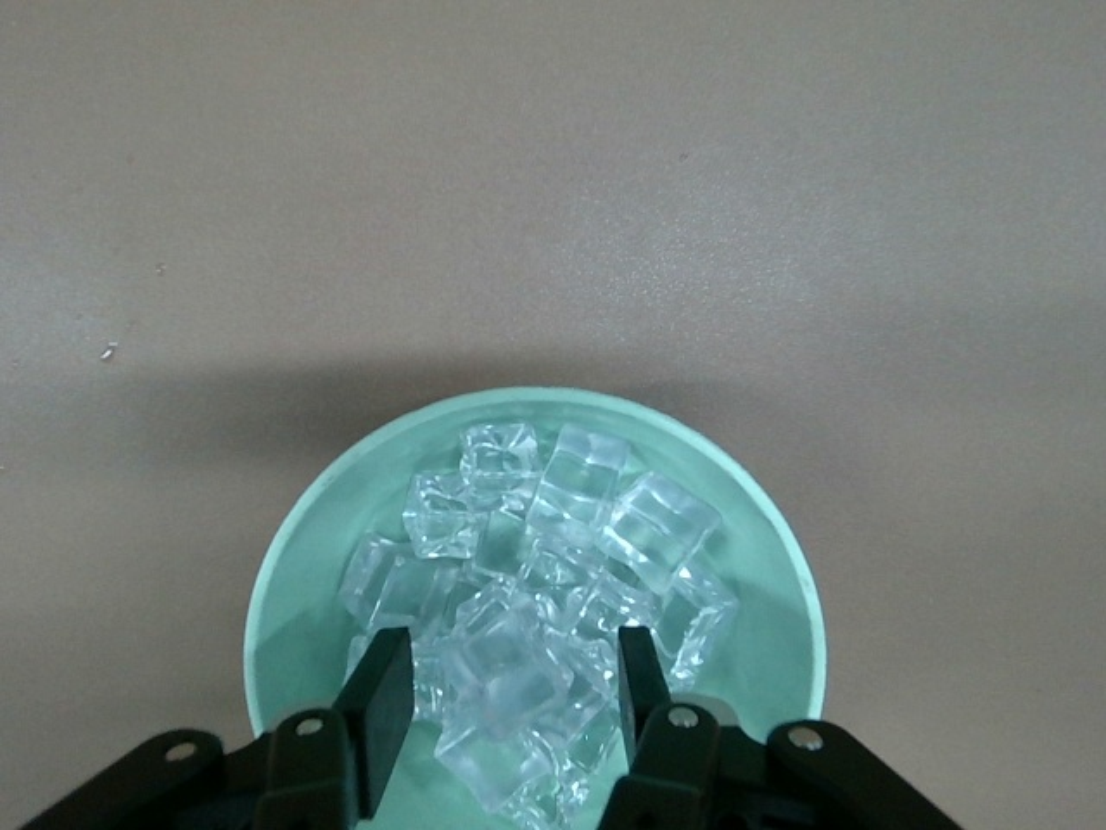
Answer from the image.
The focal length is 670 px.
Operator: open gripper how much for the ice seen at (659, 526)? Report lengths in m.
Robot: Close to 0.02 meters.
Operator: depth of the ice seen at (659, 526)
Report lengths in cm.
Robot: Maybe 17 centimeters.
